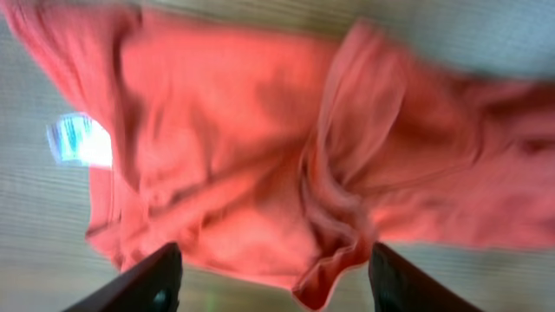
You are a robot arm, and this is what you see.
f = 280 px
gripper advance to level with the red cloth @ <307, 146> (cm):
8.2
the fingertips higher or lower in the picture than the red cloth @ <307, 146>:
lower
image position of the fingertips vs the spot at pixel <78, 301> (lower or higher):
higher
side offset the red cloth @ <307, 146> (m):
0.018 to the right
